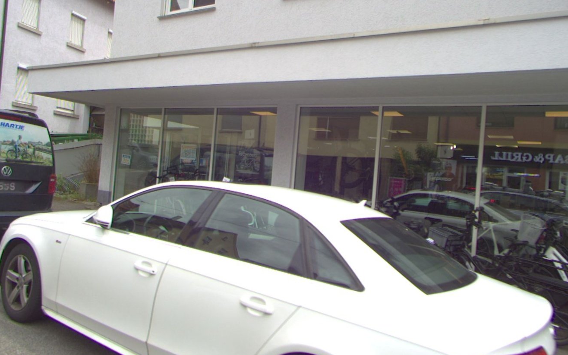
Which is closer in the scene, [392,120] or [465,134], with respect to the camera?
[392,120]

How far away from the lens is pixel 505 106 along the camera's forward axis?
18.7 ft

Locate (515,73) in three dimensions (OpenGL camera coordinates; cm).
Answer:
(235, 101, -435)

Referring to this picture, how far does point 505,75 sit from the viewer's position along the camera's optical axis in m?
4.38

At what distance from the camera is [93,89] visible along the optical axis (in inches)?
307

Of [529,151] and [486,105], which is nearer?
[486,105]

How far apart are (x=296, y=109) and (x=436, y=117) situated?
3.28m

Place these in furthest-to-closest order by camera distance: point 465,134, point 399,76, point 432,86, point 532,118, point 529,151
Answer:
point 529,151 → point 465,134 → point 532,118 → point 432,86 → point 399,76

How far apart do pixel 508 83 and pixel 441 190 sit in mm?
1794

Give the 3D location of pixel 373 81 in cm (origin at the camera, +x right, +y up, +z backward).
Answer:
(108, 111, -511)

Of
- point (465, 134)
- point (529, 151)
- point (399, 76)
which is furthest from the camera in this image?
point (529, 151)

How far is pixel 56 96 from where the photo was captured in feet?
30.7

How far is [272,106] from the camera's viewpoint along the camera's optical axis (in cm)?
755

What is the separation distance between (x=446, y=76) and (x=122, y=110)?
7505mm

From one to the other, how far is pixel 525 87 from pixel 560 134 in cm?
604

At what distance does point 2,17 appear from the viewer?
15713mm

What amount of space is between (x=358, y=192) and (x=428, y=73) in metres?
7.78

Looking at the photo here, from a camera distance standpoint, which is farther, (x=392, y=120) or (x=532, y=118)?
(x=392, y=120)

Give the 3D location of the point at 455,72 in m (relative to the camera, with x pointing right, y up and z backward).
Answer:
(1.85, 1.09, -4.60)

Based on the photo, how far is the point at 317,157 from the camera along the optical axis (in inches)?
1010

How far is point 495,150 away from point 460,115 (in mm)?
7603

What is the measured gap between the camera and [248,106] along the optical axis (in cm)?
778

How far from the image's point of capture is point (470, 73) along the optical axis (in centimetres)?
452
